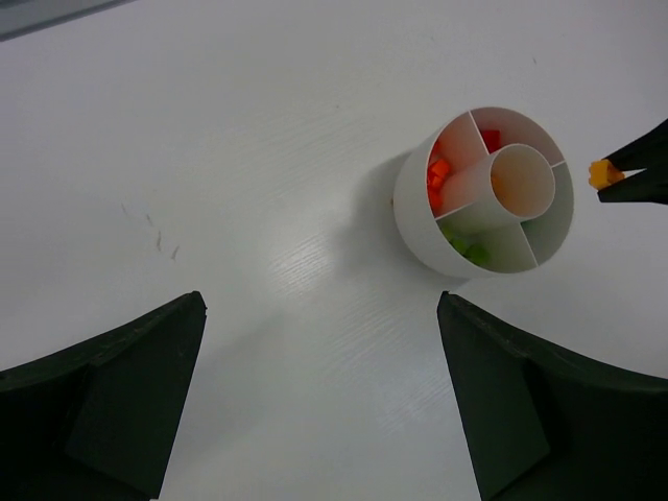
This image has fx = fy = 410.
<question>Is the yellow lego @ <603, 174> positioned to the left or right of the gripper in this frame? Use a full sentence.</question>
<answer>To center on the yellow lego @ <603, 174>, the arm must translate right.</answer>
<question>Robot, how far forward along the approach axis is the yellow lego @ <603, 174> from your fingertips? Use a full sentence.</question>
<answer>To be level with the yellow lego @ <603, 174>, the gripper must still advance 4.7 in.</answer>
